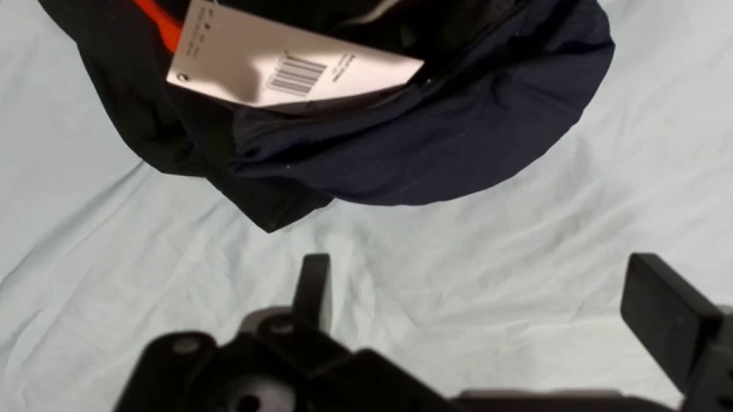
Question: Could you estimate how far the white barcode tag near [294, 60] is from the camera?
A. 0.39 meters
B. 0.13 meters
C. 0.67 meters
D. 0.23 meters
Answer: D.

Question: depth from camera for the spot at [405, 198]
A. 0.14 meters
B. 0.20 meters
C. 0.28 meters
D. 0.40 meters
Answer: C.

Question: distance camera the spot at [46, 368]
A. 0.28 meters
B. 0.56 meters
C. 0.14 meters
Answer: B.

